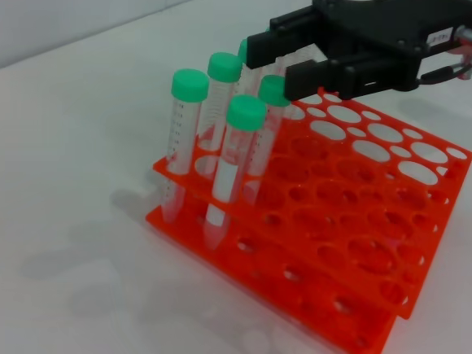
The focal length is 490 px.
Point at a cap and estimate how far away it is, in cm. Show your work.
Location: (246, 110)
Edge pixels: (228, 108), (264, 117)
Apparent size = √((264 - 228)² + (117 - 108)²) = 37 px
Actual size ≈ 2.0 cm
Distance from the camera = focal length · actual size / apparent size = 490 · 2.0 / 37 = 26.5 cm
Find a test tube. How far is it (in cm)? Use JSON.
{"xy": [190, 83], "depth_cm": 27.0}
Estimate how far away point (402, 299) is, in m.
0.26
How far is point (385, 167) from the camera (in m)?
0.37
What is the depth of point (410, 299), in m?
0.26
